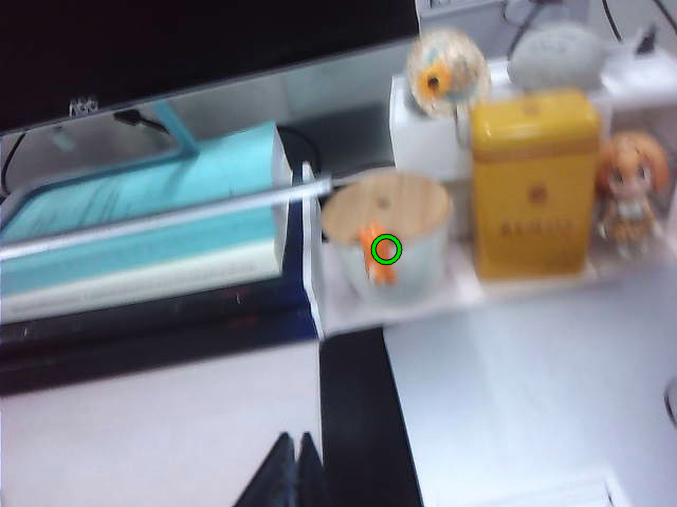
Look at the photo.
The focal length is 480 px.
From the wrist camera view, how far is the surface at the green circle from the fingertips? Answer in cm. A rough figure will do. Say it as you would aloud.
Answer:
Twenty-four centimetres
